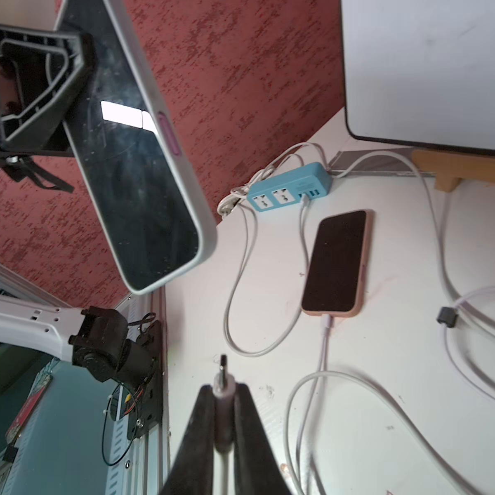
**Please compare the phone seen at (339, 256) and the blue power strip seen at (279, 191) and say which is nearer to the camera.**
the phone

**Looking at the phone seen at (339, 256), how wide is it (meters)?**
0.07 meters

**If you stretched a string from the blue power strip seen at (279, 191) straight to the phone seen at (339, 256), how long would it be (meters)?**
0.19 meters

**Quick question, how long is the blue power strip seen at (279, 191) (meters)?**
0.16 meters

